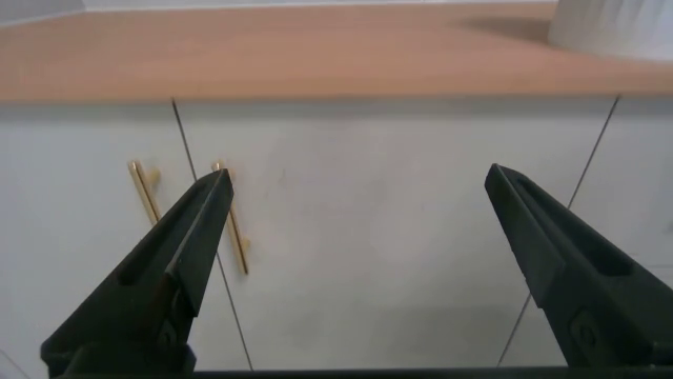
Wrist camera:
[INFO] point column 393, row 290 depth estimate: 16.2 inches
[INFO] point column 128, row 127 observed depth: 11.3 inches
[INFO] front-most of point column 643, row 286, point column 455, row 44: point column 643, row 286
